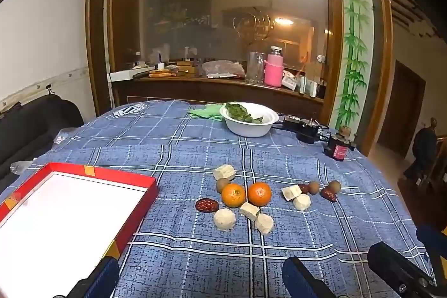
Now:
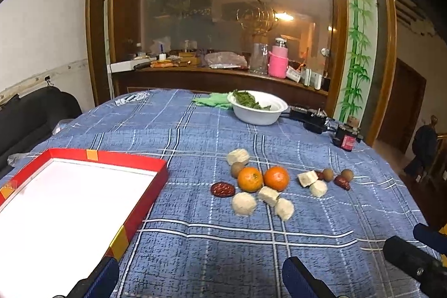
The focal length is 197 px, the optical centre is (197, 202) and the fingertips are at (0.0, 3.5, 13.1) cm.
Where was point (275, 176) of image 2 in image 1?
[257, 191]
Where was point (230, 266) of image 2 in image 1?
[207, 276]
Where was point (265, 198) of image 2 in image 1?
[245, 213]
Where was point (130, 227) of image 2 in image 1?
[121, 240]
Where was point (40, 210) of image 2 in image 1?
[42, 221]
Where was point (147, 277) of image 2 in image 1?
[134, 284]
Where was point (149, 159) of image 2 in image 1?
[140, 176]
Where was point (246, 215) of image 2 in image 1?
[226, 230]
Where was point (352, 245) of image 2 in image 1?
[331, 258]
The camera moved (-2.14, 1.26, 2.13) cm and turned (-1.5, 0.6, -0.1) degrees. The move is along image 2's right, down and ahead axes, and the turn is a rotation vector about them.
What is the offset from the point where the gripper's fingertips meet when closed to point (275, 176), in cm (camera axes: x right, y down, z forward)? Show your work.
Same point in image 1: (257, 191)
Lens distortion: too large to triangulate
Estimated depth ~ 23.9 cm
Right of the camera ~ 10.1 cm
Down from the camera ~ -3.5 cm
From the fingertips = (right, down, depth) - fingertips = (10.1, -3.5, 23.9) - (0.0, 3.5, 13.1) = (10.1, -7.0, 10.8) cm
Between the fingers? no
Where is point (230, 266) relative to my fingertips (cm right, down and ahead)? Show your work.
Same point in image 1: (207, 276)
Lens distortion: small
With the camera's turn undone = (207, 276) rotated by (1.5, -0.6, 0.1) degrees = (205, 270)
Disparity in x = 205 - 230 = -25 px
Pixels from centre = 205 - 197 = 8 px
Depth = (focal length * move right - pixels from centre * move ahead) / disparity = (197 * (-2.14) - 8 * 2.13) / (-25) = (-421.58 - 17.04) / (-25) = -438.62 / (-25) = 17.5 cm
Right of the camera ~ 3.1 cm
Down from the camera ~ 5.9 cm
From the fingertips = (right, down, depth) - fingertips = (3.1, 5.9, 17.5) - (0.0, 3.5, 13.1) = (3.1, 2.4, 4.4) cm
Between the fingers? no
